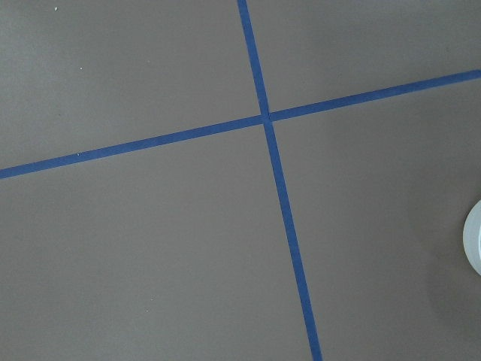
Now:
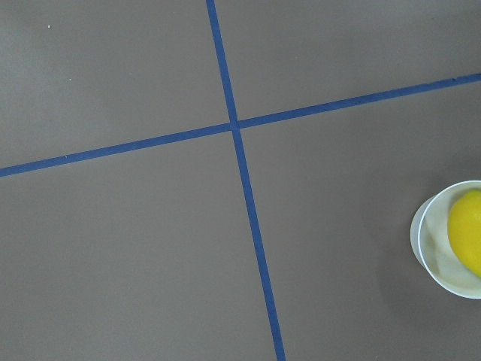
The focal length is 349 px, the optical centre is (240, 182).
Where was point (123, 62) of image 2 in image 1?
[140, 48]
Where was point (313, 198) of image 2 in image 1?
[355, 198]
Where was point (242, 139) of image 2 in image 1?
[275, 133]
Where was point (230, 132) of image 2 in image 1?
[261, 126]
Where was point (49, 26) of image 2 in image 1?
[55, 8]
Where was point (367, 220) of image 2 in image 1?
[415, 222]
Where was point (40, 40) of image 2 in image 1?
[46, 25]
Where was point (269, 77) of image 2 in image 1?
[304, 63]
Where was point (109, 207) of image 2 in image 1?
[127, 211]
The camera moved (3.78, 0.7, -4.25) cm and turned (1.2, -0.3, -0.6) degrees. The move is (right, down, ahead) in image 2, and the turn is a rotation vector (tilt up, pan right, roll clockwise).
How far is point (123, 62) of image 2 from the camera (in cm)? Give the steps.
In image 1: (140, 48)
Lens distortion: small
With the camera's turn undone = (140, 48) rotated by (-1.2, 0.3, 0.6) degrees = (144, 55)
Disparity in x = 144 - 123 = 21 px
Pixels from centre = 144 - 240 = -96 px
Depth = (focal length * move right - pixels from centre * move ahead) / disparity = (349 * 3.78 - (-96) * (-4.25)) / 21 = (1319.22 - 408) / 21 = 911.22 / 21 = 43.4 cm
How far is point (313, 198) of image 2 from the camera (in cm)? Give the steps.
In image 1: (355, 198)
Lens distortion: small
With the camera's turn undone = (355, 198) rotated by (-1.2, 0.3, 0.6) degrees = (357, 207)
Disparity in x = 357 - 313 = 44 px
Pixels from centre = 357 - 240 = 117 px
Depth = (focal length * move right - pixels from centre * move ahead) / disparity = (349 * 3.78 - 117 * (-4.25)) / 44 = (1319.22 - (-497.25)) / 44 = 1816.47 / 44 = 41.3 cm
